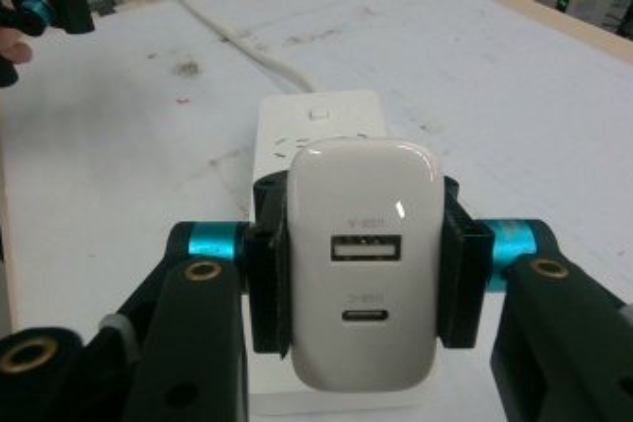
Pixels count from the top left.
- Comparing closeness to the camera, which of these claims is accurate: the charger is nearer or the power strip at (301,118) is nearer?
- the charger is nearer
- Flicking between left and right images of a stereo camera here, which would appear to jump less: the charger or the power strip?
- the power strip
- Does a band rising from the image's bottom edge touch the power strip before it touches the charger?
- no
